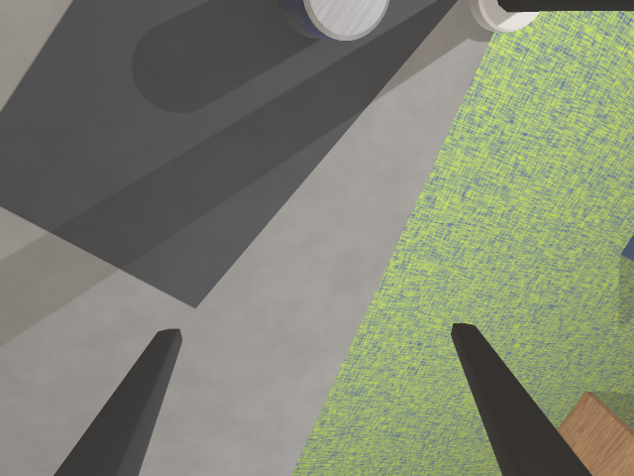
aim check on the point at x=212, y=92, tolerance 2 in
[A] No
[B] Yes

[A]

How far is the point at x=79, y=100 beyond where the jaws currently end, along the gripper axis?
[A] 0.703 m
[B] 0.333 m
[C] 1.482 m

[B]

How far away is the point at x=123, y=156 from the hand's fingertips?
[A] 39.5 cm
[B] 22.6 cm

[A]

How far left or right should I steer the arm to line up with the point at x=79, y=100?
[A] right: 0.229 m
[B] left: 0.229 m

[B]

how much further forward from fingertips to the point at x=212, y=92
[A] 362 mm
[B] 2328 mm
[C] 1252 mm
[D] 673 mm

[A]

